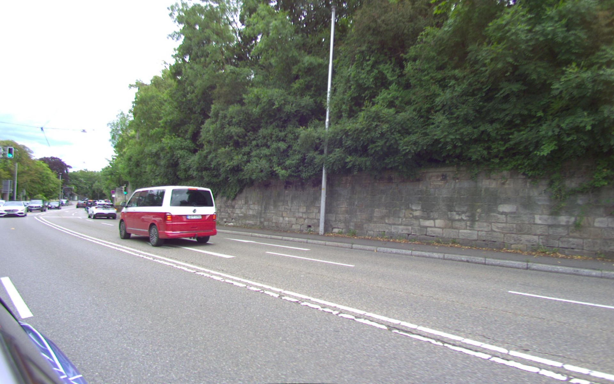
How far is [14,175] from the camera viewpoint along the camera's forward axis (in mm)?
65479

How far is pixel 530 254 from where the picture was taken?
28.6ft

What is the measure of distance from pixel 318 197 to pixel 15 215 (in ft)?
101

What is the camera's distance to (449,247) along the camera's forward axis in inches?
400

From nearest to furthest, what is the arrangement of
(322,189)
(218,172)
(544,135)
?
(544,135), (322,189), (218,172)

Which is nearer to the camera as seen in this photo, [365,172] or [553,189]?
[553,189]

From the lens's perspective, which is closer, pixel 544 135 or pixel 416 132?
pixel 544 135

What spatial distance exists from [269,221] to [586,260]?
11952 mm

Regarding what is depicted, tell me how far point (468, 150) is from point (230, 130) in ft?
37.5

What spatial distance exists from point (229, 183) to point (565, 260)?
51.1 ft

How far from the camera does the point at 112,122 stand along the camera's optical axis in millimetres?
33268

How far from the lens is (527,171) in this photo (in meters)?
8.89

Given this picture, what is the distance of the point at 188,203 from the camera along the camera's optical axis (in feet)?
29.9

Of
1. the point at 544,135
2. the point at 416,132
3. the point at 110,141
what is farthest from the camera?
the point at 110,141

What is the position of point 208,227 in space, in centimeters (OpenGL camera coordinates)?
(-278, -104, -952)

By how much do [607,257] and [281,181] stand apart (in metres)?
10.9

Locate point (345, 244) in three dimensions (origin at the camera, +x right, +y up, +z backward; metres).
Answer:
(1.60, -1.90, -11.75)

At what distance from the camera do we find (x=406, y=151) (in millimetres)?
10299

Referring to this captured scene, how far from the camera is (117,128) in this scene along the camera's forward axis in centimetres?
3329

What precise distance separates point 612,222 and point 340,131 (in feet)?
25.7

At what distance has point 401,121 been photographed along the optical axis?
10337 millimetres

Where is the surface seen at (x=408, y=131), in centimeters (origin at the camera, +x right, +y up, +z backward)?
(349, 190, -1044)
